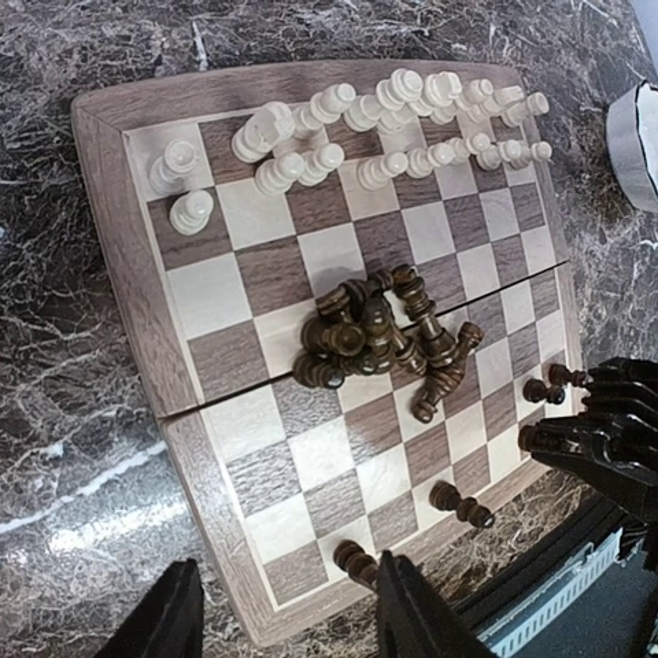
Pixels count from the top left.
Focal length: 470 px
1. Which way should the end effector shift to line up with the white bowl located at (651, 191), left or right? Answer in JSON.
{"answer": "right"}
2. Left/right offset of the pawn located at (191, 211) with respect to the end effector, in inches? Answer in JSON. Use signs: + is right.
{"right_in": -1.4}
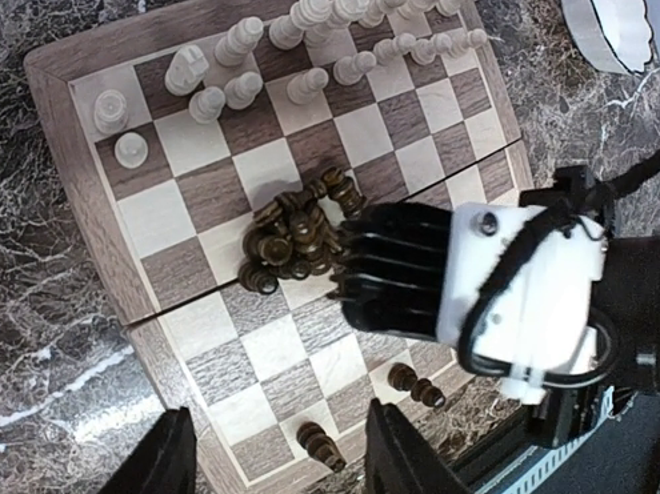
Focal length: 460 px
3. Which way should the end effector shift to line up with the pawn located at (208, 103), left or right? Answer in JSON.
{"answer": "left"}
